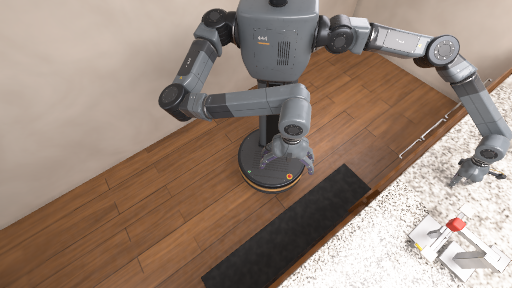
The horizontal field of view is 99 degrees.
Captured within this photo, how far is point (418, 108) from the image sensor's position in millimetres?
2397

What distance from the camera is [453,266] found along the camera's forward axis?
871 mm

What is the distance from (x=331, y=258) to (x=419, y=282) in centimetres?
34.0

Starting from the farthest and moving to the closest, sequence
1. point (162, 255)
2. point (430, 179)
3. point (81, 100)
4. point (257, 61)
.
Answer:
1. point (162, 255)
2. point (81, 100)
3. point (430, 179)
4. point (257, 61)

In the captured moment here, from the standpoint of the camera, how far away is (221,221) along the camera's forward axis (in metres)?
1.88

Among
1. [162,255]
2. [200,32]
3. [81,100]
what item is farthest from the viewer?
[162,255]

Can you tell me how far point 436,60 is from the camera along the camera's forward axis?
30.19 inches

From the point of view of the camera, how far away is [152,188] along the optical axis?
2.05 meters

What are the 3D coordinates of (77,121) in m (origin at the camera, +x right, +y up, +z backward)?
(-1.340, 0.169, -1.649)

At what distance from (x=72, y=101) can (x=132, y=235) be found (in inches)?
44.78

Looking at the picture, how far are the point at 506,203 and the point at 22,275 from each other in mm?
3163

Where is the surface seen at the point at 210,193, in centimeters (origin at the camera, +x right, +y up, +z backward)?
(-41.5, -45.2, -200.4)

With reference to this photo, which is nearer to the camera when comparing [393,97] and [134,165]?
[134,165]

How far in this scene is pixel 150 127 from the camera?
6.955ft

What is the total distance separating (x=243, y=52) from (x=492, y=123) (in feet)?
3.23

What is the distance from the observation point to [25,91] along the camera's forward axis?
4.358 ft

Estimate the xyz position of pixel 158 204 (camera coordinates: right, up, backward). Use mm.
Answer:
(-875, -543, -1971)

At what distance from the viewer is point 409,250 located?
924 millimetres

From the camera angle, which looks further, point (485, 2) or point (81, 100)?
point (485, 2)

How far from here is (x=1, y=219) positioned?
183.9 centimetres

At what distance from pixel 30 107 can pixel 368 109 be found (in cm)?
286.6

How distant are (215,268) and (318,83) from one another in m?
2.20

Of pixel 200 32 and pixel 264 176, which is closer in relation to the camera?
pixel 200 32
